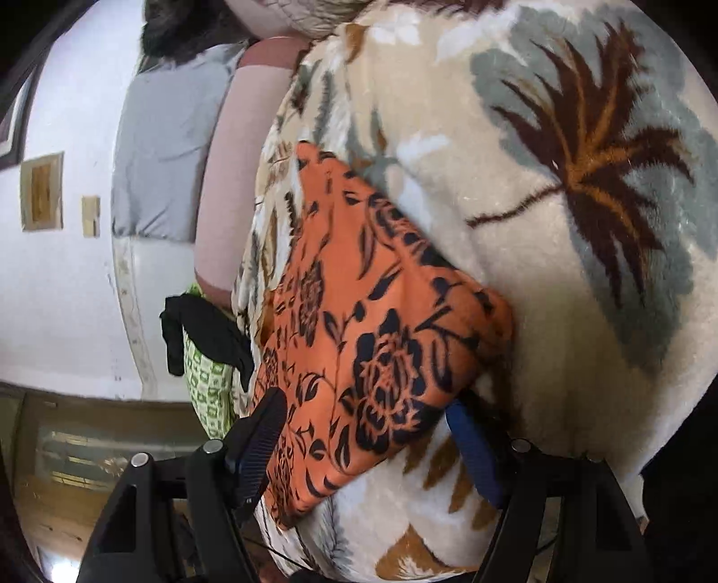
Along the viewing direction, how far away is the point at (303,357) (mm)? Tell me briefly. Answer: From the viewpoint of this photo, the point at (303,357) is 222 mm away.
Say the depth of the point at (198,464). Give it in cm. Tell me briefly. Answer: Looking through the camera, the point at (198,464) is about 6.2 cm away.
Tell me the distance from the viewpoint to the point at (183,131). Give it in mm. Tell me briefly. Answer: From the viewpoint of this photo, the point at (183,131) is 518 mm away.
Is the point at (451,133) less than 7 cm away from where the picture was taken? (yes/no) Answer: no
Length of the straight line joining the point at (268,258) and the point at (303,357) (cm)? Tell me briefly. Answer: The distance separating the point at (268,258) and the point at (303,357) is roughly 35.0 cm.
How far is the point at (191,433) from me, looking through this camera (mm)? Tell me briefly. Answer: The point at (191,433) appears at a camera distance of 1193 mm.
